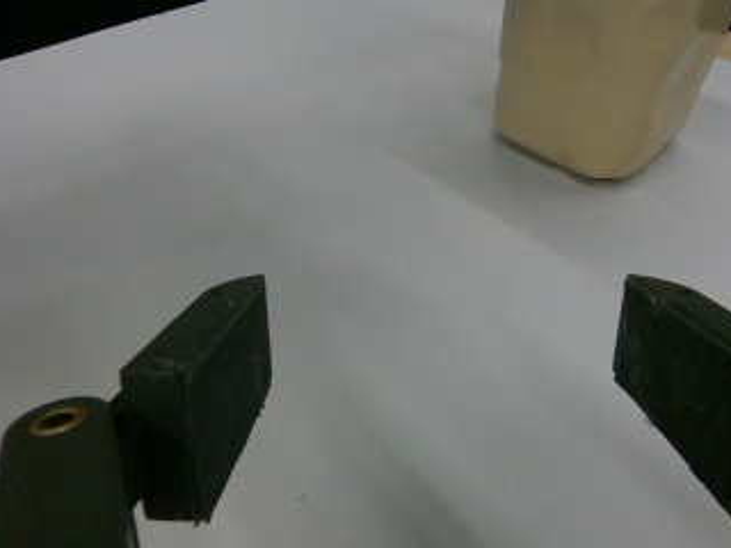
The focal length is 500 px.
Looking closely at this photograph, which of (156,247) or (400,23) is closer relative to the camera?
(156,247)

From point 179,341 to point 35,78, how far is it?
38.2cm

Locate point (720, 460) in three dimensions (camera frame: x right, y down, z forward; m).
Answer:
(0.052, 0.027, 0.068)

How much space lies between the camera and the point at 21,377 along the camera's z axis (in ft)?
0.62

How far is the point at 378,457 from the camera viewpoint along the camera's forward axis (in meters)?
0.16

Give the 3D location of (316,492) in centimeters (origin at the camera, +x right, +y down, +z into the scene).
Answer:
(-1.4, 6.6, 15.1)

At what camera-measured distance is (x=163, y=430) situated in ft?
0.22

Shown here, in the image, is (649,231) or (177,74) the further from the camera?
(177,74)

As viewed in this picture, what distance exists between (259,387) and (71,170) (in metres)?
0.25

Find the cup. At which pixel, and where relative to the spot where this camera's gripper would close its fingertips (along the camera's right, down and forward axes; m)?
(601, 78), offset (0.080, -0.087, 0.085)

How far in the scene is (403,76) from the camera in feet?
1.07

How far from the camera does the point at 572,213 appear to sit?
224mm

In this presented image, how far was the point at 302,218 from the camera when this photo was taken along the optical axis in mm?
237

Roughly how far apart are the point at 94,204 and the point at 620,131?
25.2 centimetres

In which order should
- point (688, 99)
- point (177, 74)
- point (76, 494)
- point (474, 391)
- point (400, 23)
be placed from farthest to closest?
point (400, 23), point (177, 74), point (688, 99), point (474, 391), point (76, 494)

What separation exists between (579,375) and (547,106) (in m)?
0.13

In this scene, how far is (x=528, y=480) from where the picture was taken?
0.479 ft

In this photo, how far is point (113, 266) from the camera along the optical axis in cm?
22.7
